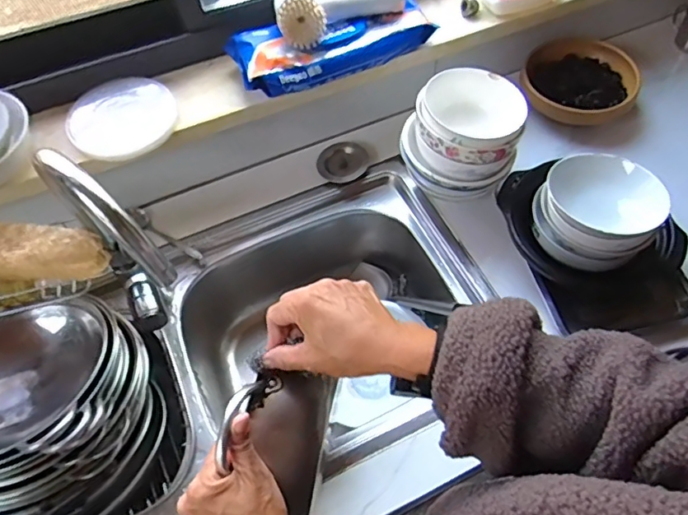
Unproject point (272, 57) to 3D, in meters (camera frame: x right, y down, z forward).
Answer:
(-0.101, -0.290, 0.778)

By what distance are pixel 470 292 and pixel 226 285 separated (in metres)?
0.398

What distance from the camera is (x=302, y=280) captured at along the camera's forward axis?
3.308 feet

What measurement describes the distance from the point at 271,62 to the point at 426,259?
0.378 m

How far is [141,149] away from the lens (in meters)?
0.768

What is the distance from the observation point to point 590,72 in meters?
0.934

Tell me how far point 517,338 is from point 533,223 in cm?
42.2

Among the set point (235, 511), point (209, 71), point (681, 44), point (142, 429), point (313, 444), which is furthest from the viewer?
point (681, 44)

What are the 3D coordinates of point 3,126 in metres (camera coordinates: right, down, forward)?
(-0.435, -0.169, 0.726)

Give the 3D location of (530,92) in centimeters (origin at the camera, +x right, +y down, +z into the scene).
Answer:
(32.4, -28.6, 88.6)

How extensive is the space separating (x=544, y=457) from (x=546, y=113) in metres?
0.680

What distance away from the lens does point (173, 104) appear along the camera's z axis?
0.789 metres

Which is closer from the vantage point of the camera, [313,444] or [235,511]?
[235,511]

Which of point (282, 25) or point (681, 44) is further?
point (681, 44)

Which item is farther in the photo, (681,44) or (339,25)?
(681,44)

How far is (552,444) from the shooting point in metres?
0.363

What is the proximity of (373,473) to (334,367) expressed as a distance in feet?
0.932

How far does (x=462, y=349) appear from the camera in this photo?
0.371 metres

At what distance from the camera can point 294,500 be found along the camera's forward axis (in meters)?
0.488

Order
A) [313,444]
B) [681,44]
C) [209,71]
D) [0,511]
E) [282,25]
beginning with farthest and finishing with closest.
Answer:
[681,44]
[209,71]
[282,25]
[0,511]
[313,444]

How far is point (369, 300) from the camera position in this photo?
449mm

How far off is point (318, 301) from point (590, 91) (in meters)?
0.722

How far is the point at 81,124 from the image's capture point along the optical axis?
77.4 centimetres
